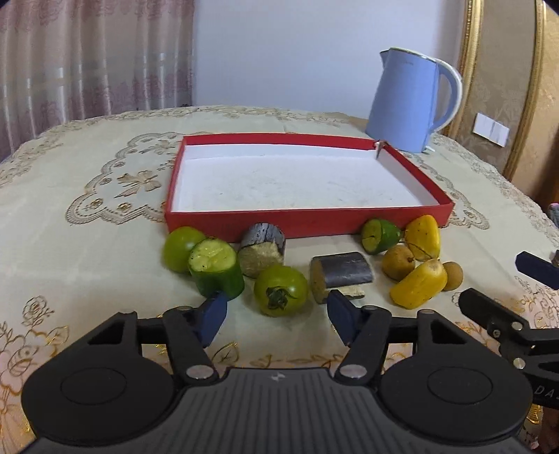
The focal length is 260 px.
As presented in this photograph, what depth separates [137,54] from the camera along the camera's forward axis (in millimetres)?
797

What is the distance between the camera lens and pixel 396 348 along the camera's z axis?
150 mm

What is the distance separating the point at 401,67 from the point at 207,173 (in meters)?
0.455

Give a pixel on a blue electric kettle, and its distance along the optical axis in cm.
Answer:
[409,101], 45.3 cm

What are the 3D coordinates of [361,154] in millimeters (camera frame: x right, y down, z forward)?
(137, -127, 399)

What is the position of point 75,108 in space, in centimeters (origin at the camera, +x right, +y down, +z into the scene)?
(-74.9, -46.3, 66.9)

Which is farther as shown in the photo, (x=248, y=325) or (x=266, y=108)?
(x=266, y=108)

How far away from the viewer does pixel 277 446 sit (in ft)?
0.122

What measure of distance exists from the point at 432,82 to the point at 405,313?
0.509 meters

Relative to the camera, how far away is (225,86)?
116.2 centimetres

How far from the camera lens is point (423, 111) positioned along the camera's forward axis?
0.458 metres

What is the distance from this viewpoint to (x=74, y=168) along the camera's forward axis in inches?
12.16

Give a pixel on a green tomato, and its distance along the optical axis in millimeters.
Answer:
[280, 290], 152 millimeters

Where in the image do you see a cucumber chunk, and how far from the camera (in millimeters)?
(216, 269), 152 millimeters

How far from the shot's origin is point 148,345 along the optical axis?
0.439ft

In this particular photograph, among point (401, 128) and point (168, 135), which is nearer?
point (168, 135)

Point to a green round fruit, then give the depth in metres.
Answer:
[180,248], 0.172 metres

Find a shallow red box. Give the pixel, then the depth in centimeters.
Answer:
(307, 222), 22.7 centimeters

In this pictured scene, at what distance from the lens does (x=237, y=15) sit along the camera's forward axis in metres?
0.918

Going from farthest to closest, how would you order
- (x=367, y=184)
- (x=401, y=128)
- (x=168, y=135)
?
(x=401, y=128)
(x=168, y=135)
(x=367, y=184)

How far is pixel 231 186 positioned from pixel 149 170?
4.84 inches

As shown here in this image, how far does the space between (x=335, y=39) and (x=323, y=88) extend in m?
0.259
